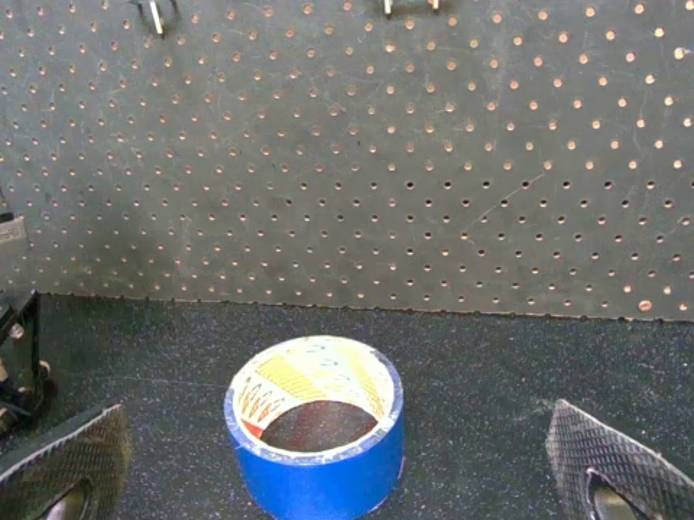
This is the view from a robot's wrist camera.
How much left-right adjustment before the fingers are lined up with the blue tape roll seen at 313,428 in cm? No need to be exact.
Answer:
Close to 2 cm left.
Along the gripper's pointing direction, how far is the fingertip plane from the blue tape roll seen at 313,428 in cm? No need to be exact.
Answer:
Estimated 13 cm.
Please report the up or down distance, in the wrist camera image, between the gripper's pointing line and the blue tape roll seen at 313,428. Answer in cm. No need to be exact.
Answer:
Just 15 cm down.
